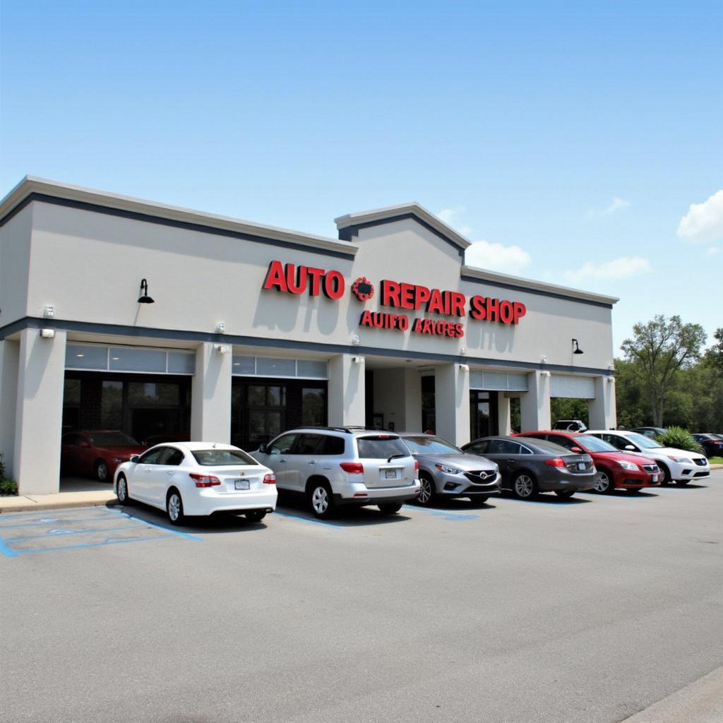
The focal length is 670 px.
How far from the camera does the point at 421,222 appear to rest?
23312 mm

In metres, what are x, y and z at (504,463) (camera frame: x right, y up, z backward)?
(3.60, -2.57, -16.97)

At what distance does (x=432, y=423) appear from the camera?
2962 centimetres

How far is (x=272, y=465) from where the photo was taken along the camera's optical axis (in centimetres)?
1453

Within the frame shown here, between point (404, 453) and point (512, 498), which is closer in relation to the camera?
point (404, 453)

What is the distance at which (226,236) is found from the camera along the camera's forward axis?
60.6 feet

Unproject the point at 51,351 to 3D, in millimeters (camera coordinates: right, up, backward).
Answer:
(-7139, 236, -15492)

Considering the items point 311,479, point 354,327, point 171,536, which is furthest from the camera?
point 354,327

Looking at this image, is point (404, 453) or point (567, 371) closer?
point (404, 453)

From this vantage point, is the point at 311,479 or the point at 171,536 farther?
the point at 311,479

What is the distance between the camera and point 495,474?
14.9 meters

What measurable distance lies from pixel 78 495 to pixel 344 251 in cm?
1046

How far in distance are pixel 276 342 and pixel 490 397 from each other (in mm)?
15390

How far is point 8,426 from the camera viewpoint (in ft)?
55.9

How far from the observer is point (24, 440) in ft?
49.3

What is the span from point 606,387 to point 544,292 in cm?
605

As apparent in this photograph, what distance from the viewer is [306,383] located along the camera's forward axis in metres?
25.7

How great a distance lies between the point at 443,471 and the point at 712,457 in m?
28.3

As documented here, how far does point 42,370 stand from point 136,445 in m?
4.03

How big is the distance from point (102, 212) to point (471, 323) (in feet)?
44.3

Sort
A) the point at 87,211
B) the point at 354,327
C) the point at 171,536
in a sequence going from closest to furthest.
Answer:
the point at 171,536, the point at 87,211, the point at 354,327

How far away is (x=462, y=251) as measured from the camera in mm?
24531

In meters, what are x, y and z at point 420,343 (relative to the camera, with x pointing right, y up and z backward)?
(2.01, 0.61, -22.98)
